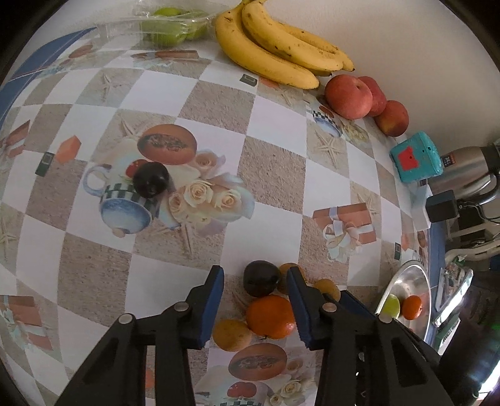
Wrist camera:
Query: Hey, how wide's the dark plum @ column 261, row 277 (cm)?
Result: 2.6 centimetres
